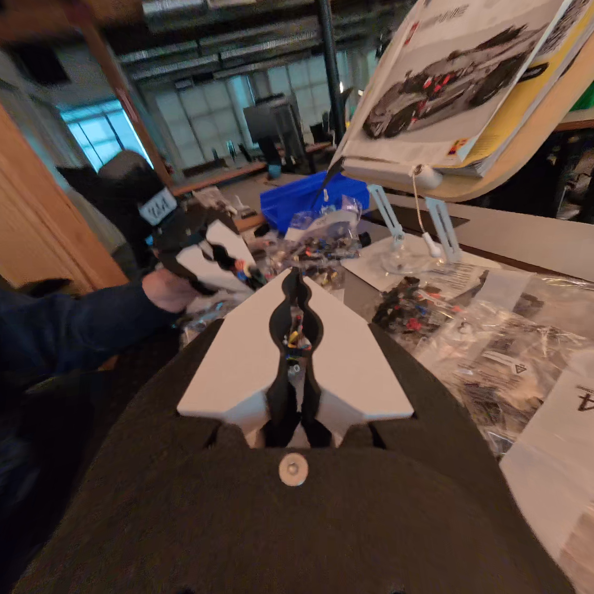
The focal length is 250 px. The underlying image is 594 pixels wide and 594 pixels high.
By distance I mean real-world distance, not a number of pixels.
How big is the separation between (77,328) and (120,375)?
0.326ft

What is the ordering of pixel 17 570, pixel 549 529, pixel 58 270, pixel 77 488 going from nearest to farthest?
1. pixel 549 529
2. pixel 77 488
3. pixel 17 570
4. pixel 58 270

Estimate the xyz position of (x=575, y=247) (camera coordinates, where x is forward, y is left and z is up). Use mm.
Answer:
(367, -410, 72)

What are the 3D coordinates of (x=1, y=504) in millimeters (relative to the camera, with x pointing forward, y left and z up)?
(271, 322, -226)

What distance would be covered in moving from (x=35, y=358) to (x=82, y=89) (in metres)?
6.140

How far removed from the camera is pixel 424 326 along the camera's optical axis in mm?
308

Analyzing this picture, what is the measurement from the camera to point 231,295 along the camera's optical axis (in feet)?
1.468

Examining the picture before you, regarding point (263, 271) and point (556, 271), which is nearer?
point (556, 271)

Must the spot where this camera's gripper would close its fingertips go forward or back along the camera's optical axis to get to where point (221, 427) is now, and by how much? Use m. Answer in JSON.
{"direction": "back", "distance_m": 0.093}

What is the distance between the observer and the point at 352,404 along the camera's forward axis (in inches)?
2.58

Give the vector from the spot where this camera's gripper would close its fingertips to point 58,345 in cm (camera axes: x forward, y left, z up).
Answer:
(21.8, 35.5, -8.7)

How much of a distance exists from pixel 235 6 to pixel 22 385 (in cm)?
519.5

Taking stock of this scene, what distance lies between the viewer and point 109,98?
14.644ft

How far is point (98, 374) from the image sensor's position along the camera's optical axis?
50.8 cm

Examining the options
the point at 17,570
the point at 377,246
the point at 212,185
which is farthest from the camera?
the point at 212,185

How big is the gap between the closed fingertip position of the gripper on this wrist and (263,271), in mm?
366

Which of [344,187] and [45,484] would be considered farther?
[344,187]

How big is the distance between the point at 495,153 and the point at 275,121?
1880 mm

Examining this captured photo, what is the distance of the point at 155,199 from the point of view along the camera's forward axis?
270 millimetres

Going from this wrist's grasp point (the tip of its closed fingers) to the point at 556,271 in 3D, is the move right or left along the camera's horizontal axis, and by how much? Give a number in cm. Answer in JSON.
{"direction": "right", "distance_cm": 35.3}

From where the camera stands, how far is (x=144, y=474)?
0.169 ft

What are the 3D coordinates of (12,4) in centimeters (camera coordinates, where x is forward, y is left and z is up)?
(288.6, 329.8, 338.4)

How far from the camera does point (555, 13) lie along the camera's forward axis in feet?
0.626

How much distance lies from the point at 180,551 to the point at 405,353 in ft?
0.236

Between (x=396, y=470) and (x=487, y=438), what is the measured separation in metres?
0.203

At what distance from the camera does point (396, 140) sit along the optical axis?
315 millimetres

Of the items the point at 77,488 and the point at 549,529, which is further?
the point at 77,488
